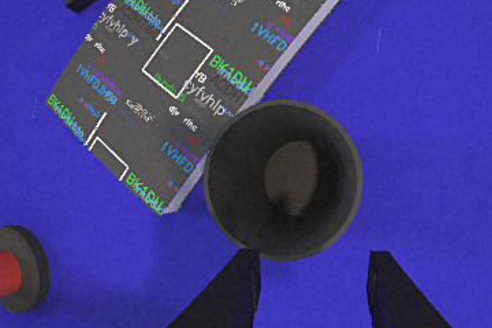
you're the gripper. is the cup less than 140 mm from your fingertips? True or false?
False
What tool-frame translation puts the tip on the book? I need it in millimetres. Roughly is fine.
left 97, up 53 and forward 190
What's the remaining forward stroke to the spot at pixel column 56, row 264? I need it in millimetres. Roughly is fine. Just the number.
161
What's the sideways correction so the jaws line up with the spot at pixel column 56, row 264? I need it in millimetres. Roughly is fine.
left 249
